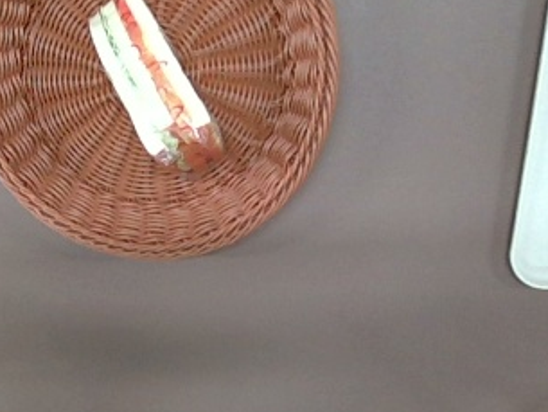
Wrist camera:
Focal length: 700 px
(1) Let me know the depth of the surface at <286, 15>.
(A) 120.8 centimetres
(B) 27.7 centimetres
(C) 57.9 centimetres
Solution: C
(2) depth from camera for the surface at <505, 85>
(A) 62.0 centimetres
(B) 32.3 centimetres
Solution: A
(3) Give me the depth of the surface at <326, 33>.
(A) 100.4 centimetres
(B) 181.5 centimetres
(C) 55.5 centimetres
(D) 328.3 centimetres
Solution: C
(4) camera to the surface at <424, 76> distance pls
(A) 61.6 centimetres
(B) 33.3 centimetres
Solution: A
(5) Work out how far the surface at <367, 276> is from the camera's viewpoint.
(A) 202.4 centimetres
(B) 357.9 centimetres
(C) 114.4 centimetres
(D) 64.7 centimetres
Solution: D
